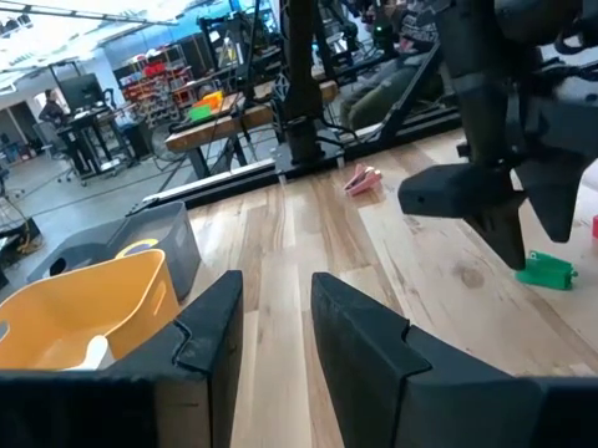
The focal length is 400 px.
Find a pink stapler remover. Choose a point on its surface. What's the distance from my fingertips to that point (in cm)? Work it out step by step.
Where the fingertips would meet: pixel (281, 297), depth ≈ 11.0 cm
Pink stapler remover: pixel (368, 176), depth ≈ 59.6 cm
Ahead = object depth - fingertip depth = 59.6 - 11.0 = 48.6 cm
Right of the fingertips ≈ 17.3 cm
Down from the fingertips ≈ -9.5 cm
Total distance = √(ahead² + right² + down²) = √(48.6² + 17.3² + (-9.5)²) = 52.5 cm
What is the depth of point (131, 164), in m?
5.24
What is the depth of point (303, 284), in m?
0.43
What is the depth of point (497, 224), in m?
0.30
